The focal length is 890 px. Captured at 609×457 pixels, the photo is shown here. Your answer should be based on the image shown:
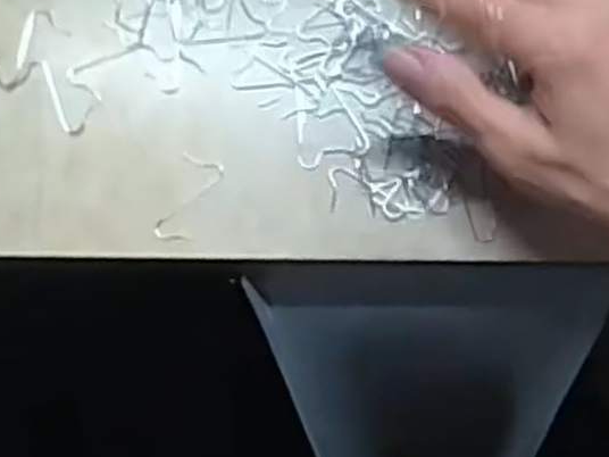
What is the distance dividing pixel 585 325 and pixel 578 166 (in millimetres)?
87

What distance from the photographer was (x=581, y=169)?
29.6 centimetres

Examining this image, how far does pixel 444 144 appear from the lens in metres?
0.353

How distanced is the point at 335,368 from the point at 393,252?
0.071 meters

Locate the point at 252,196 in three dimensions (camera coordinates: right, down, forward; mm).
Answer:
(-20, -13, 351)

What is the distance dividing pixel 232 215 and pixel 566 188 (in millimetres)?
127

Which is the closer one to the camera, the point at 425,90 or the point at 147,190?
the point at 425,90

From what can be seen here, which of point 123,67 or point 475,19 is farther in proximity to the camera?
point 123,67

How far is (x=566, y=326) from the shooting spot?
0.358 metres

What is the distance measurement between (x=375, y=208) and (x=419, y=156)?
28 mm

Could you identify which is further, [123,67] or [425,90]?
[123,67]

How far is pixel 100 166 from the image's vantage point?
1.166 ft

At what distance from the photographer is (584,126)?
293mm

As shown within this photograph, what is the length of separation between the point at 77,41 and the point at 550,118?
19.1 centimetres

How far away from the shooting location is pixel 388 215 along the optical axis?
1.137ft

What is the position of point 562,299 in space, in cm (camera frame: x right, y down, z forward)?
(10.3, 2.8, 35.2)

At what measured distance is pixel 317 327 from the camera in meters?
0.375

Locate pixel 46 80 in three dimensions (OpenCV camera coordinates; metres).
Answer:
(-0.104, -0.059, 0.367)

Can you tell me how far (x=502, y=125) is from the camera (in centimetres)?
30.7

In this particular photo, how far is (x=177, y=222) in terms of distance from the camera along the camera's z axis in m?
0.349
